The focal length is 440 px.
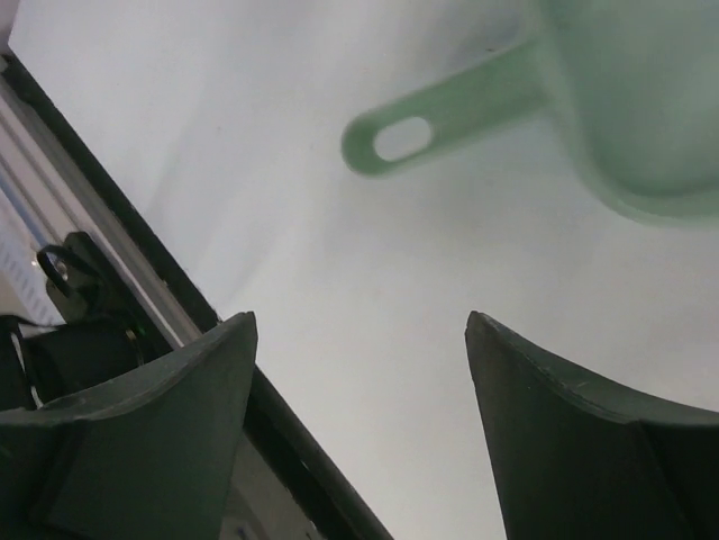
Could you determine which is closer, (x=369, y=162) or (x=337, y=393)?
(x=369, y=162)

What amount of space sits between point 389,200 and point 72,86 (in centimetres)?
26.8

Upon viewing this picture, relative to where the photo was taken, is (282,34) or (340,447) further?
(340,447)

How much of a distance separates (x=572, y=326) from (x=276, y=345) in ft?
0.535

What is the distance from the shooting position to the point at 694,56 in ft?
0.512

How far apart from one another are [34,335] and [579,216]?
0.309 m

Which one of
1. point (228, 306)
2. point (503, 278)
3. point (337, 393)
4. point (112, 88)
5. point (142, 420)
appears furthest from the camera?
point (112, 88)

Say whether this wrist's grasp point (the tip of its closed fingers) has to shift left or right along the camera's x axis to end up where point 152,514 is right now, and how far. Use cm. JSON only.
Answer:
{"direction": "left", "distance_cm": 3.7}

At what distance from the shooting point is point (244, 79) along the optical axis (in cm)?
24.7

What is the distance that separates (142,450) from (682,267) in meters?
0.187

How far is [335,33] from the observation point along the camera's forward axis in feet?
0.716

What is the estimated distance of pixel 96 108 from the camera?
0.310 meters

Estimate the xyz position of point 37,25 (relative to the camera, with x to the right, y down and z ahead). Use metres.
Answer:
(-0.246, -0.186, 0.327)

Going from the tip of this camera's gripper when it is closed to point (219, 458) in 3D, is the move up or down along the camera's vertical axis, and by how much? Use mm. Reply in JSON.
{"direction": "down", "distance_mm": 31}

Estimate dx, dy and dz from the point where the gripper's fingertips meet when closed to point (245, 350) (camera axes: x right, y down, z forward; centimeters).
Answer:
(-3.6, 0.7, -1.3)

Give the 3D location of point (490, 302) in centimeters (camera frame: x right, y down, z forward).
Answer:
(5.8, 1.3, 20.2)

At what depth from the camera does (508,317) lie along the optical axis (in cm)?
19.9

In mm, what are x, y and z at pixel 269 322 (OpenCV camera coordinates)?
(-58, 29, 265)

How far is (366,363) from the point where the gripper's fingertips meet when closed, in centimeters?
9.4

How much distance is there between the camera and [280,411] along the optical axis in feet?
0.906

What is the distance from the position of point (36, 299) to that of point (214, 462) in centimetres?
36.6

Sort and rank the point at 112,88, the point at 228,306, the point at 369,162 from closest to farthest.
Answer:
the point at 369,162 < the point at 228,306 < the point at 112,88

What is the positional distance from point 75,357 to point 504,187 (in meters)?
0.267

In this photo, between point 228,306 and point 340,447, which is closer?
point 340,447

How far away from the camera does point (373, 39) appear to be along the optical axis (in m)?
0.210

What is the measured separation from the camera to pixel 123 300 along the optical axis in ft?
1.005

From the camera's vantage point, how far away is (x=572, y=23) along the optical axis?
172 mm
